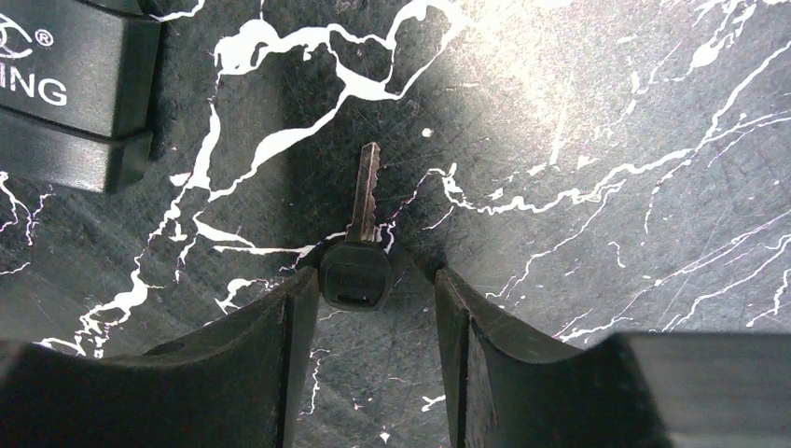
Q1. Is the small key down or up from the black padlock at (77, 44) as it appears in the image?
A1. down

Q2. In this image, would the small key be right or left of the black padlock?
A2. right

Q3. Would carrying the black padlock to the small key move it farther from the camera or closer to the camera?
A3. farther

